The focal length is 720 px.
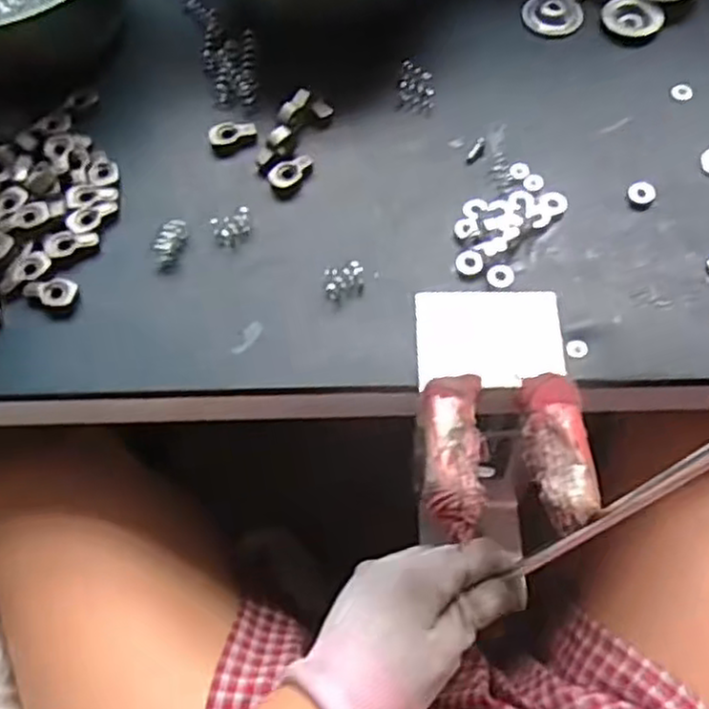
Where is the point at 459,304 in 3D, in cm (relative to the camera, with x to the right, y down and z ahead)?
(5.7, -2.7, 39.2)

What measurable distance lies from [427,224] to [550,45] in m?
0.171

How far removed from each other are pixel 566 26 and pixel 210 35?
239 millimetres

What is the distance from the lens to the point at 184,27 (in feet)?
1.632

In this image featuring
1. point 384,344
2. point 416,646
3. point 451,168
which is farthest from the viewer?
point 451,168

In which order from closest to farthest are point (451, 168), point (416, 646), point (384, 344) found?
point (416, 646), point (384, 344), point (451, 168)

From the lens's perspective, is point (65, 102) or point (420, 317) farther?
point (65, 102)

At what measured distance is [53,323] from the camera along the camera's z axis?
0.393 metres

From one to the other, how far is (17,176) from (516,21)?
338 millimetres

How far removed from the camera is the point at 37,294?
39.2cm

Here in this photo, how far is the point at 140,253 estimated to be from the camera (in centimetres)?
41.5

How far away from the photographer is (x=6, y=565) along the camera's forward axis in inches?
17.12

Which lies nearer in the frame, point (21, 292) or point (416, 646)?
point (416, 646)

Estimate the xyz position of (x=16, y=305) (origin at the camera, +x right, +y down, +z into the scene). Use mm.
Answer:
(-184, -27, 394)

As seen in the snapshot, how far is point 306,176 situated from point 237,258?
0.229 feet

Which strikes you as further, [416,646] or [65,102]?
[65,102]

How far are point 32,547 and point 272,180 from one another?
26.5 cm

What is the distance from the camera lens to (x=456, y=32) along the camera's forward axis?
487 mm

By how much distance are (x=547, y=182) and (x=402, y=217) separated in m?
0.088

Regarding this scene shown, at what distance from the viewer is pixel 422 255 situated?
1.359 feet

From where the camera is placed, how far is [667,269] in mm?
402

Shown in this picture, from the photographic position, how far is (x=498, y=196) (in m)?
0.426

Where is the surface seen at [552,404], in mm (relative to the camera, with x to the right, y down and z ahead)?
(91, 23, 333)
